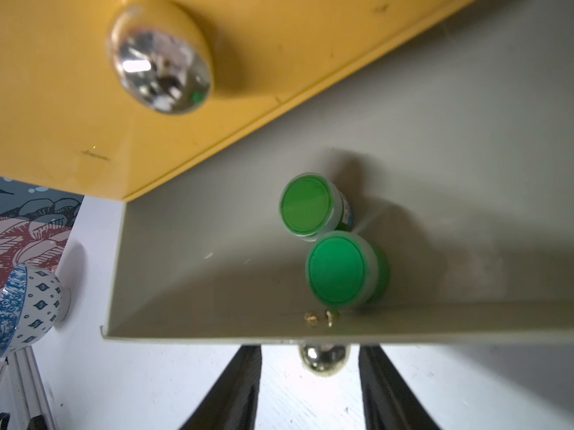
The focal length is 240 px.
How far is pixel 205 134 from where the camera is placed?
3.79 inches

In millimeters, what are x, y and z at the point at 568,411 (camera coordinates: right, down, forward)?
(124, 81, 96)

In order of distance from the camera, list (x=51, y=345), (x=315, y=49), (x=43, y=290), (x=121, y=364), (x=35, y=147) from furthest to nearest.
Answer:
(x=51, y=345) → (x=43, y=290) → (x=121, y=364) → (x=35, y=147) → (x=315, y=49)

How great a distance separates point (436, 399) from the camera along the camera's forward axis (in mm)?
124

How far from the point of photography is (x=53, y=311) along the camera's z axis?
0.376m

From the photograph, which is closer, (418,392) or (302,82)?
(302,82)

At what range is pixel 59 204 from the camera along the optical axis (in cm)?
50.4

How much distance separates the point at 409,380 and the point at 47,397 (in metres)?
0.511

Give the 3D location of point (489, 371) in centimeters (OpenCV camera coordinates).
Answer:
(10.2, 7.4, 11.3)

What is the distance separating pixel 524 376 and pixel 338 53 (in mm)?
156

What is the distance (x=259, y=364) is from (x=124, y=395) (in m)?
0.279

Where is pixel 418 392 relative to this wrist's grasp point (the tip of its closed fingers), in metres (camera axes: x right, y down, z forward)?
(0.064, 0.042, 0.033)

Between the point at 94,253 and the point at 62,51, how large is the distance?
415mm

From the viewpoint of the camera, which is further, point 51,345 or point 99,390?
point 51,345

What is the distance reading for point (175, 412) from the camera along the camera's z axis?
23.2 centimetres

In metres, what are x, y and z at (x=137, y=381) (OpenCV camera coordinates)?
(-0.157, 0.165, 0.273)

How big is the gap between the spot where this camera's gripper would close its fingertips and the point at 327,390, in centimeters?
8.6

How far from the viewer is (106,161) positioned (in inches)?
4.28

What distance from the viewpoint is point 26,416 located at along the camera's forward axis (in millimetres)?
408

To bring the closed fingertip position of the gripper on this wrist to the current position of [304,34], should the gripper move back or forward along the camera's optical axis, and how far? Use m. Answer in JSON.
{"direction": "back", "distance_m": 0.038}

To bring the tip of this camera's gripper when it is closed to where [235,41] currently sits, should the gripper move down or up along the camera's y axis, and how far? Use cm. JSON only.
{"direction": "up", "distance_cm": 8.9}

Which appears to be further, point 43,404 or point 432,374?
point 43,404

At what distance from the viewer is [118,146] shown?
100mm

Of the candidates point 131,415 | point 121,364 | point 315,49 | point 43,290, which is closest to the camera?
point 315,49

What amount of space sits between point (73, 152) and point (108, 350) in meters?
0.310

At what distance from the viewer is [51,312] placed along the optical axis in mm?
373

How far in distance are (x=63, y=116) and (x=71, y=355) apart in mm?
421
